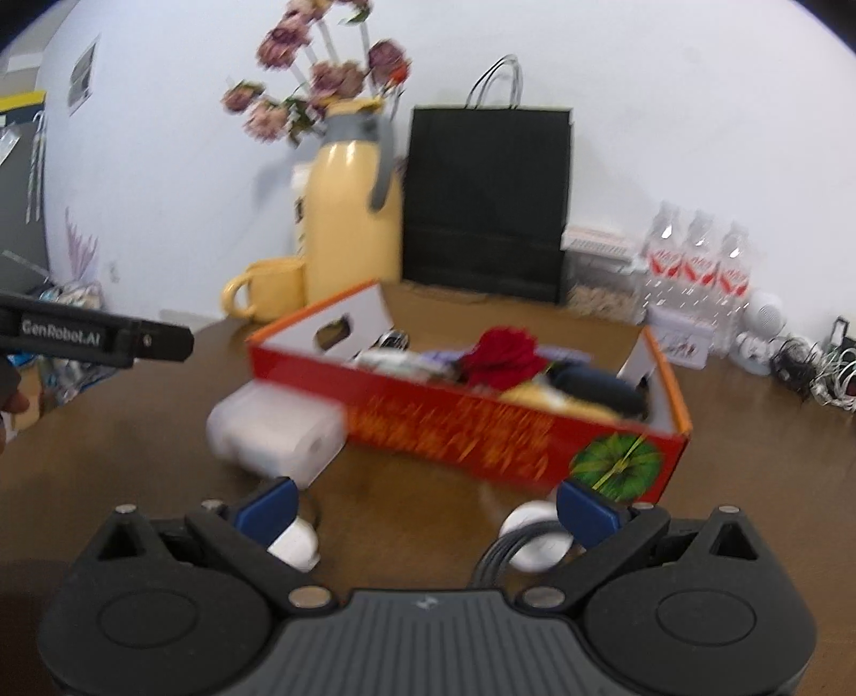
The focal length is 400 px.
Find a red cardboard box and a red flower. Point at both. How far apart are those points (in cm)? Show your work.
Red cardboard box: at (512, 443), depth ~ 24.3 cm
Red flower: at (503, 358), depth ~ 26.4 cm
Difference across the image ~ 5.4 cm
Depth difference = 26.4 - 24.3 = 2.1 cm
Distance = sqrt(difference across the image**2 + depth difference**2) = sqrt(5.4**2 + 2.1**2) = 5.8 cm
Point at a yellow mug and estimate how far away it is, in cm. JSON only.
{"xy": [274, 284], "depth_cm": 52.1}
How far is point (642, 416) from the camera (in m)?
0.269
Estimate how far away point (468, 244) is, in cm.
56.5
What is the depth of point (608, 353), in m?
0.411
